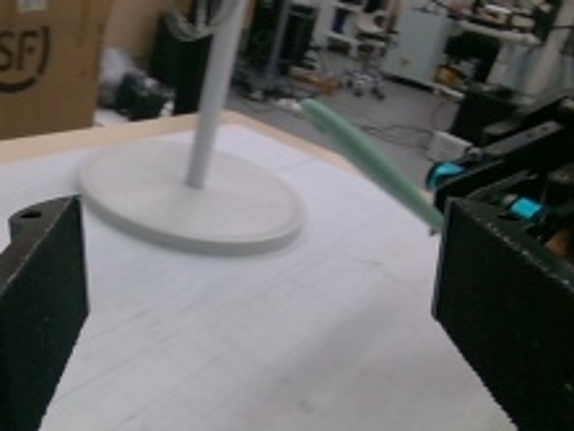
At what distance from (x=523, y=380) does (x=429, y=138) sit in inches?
145.44

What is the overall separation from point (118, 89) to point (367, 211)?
2.195 m

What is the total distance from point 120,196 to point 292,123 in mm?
2872

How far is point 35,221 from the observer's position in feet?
0.287

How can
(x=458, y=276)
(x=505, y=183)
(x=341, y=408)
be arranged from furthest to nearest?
(x=341, y=408)
(x=505, y=183)
(x=458, y=276)

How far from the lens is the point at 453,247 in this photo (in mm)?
107

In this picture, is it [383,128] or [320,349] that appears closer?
[320,349]

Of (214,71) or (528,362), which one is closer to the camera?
(528,362)

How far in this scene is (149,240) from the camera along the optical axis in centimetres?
41.8

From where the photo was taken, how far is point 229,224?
0.457 metres

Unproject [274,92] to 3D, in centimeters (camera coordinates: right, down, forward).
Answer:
(-9.2, -77.3, 354.8)

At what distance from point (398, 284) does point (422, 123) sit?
12.072 feet

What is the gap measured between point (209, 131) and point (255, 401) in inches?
9.99

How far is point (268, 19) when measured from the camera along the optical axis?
3621 mm

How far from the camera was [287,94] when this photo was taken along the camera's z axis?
356.3cm

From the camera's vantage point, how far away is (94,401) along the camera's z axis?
26.9 cm

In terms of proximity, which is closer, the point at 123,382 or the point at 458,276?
the point at 458,276

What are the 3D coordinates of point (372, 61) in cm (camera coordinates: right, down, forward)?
(69.5, -129.1, 482.5)

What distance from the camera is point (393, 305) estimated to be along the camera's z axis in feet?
1.428

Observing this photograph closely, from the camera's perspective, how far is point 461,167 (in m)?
0.266

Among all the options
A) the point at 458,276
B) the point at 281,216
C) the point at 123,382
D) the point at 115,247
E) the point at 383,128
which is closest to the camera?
the point at 458,276

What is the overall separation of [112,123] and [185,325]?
2.214m

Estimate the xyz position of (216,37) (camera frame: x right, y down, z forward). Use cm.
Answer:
(-5.7, -14.4, 45.1)
